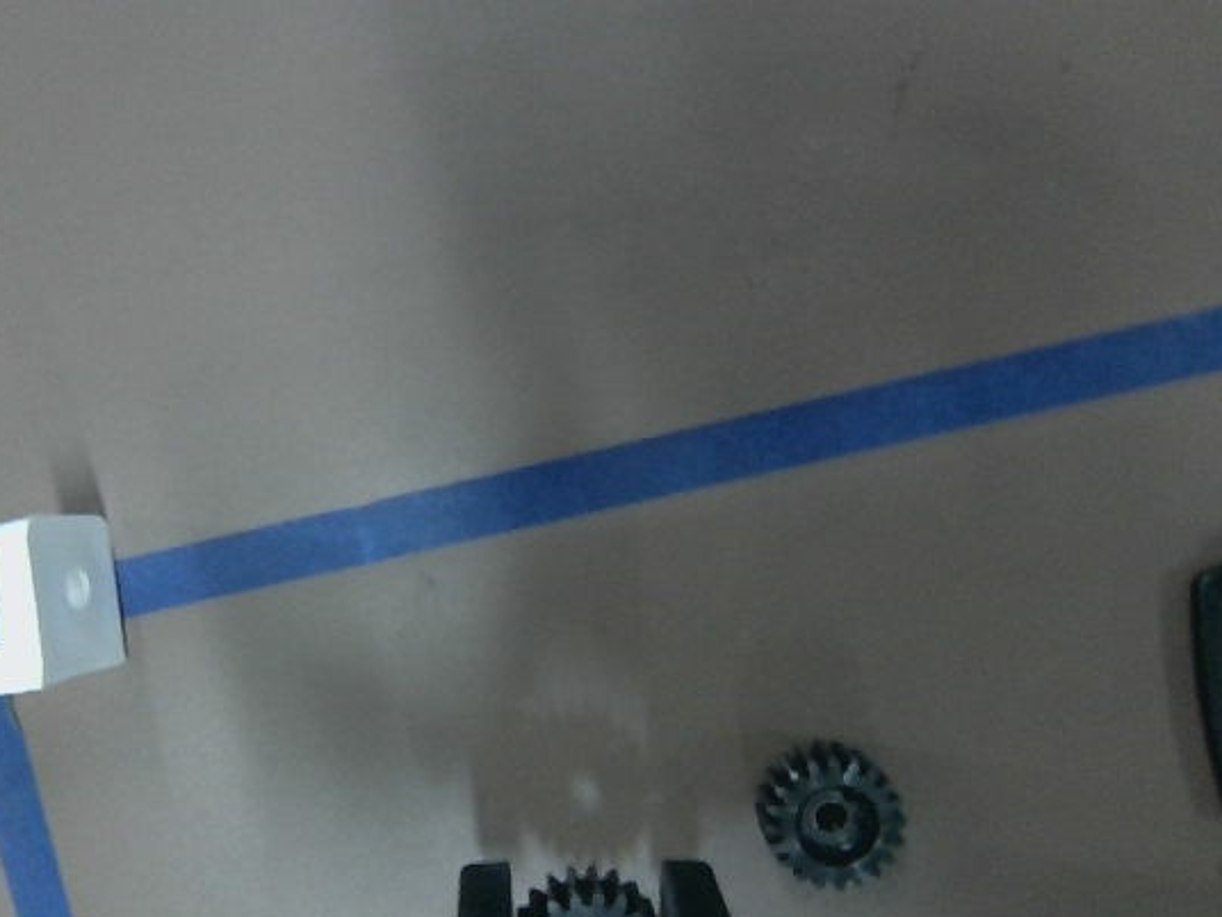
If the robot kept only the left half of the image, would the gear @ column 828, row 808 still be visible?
No
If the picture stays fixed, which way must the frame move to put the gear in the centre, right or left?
Right
